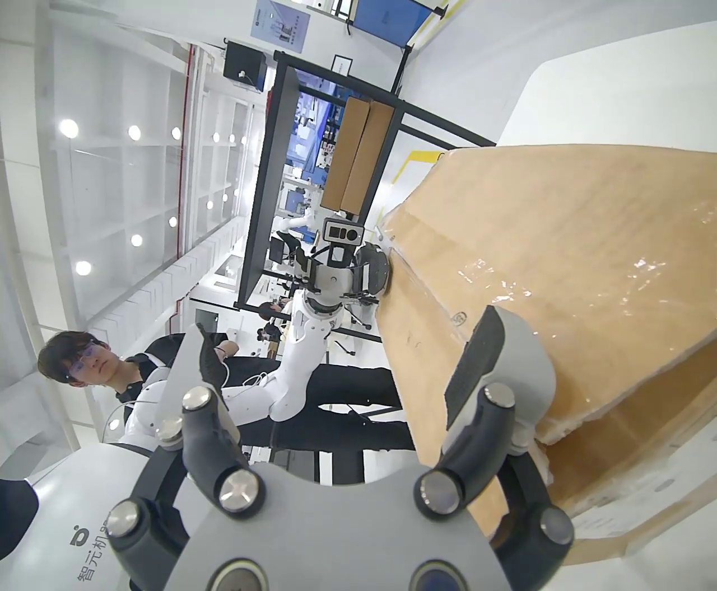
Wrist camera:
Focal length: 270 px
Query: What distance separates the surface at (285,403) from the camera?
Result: Maybe 0.629 m.
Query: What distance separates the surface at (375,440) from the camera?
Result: Maybe 0.955 m.
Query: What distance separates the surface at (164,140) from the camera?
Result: Maybe 4.419 m.
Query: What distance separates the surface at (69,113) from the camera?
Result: Maybe 2.797 m.
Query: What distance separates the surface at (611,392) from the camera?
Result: Maybe 0.099 m.
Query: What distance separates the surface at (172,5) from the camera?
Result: Maybe 2.657 m.
